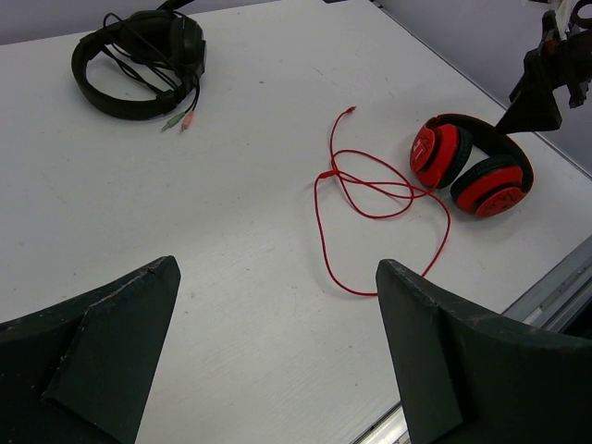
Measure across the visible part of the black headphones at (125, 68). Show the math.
Physical size ≈ 18.1 cm
Edge pixels: (75, 79), (205, 51)
Size in pixels = √((205 - 75)² + (79 - 51)²) = 133 px
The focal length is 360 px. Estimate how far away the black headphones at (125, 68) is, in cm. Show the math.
Distance from the camera = focal length × physical size / size in pixels = 360 × 18.1 / 133 = 49.0 cm
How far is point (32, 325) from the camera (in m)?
0.08
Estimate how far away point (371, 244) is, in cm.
45.9
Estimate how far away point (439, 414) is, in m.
0.09
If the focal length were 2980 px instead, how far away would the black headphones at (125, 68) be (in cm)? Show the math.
Distance from the camera = focal length × physical size / size in pixels = 2980 × 18.1 / 133 = 405.5 cm
